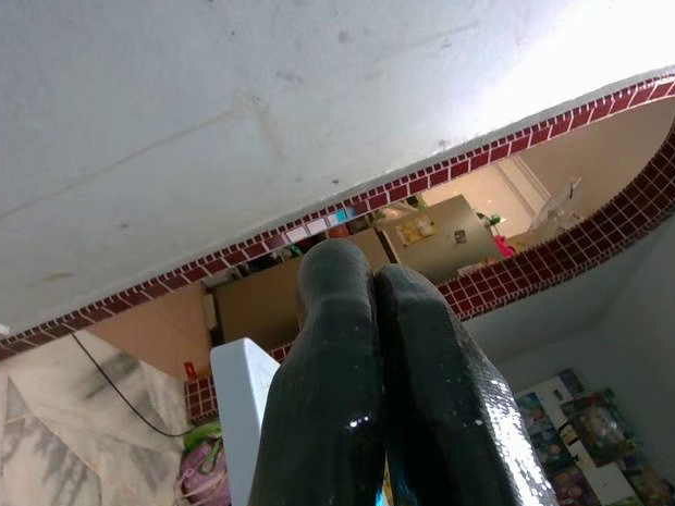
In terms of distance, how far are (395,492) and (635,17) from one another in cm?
108.7

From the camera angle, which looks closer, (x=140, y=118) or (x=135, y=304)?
(x=140, y=118)

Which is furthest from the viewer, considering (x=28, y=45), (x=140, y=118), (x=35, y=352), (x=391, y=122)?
(x=35, y=352)

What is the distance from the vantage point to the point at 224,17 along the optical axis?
0.64 m

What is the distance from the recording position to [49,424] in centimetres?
106.1

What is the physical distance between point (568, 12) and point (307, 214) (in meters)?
0.63

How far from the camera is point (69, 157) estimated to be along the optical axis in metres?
0.73

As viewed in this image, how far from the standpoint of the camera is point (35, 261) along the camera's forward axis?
2.789 ft

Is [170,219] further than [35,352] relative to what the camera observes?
No

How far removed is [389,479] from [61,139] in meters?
0.81

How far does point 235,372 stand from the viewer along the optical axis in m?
0.47

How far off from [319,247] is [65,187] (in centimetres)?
83.8

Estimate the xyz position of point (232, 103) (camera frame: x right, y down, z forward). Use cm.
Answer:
(-18.3, -25.8, 75.5)

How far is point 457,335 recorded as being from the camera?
0.07m

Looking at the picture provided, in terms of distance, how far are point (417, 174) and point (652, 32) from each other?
554 millimetres

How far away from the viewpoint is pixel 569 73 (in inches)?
35.32

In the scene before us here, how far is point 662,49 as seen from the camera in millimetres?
932

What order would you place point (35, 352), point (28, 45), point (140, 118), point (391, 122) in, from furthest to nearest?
point (35, 352) > point (391, 122) > point (140, 118) > point (28, 45)

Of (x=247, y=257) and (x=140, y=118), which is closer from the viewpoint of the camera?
(x=140, y=118)

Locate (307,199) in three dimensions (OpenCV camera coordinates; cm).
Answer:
(-6.6, -11.5, 94.7)

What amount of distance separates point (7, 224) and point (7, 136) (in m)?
0.20

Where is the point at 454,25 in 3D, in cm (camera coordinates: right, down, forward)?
(20.0, -39.0, 74.2)

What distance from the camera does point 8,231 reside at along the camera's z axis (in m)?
0.79
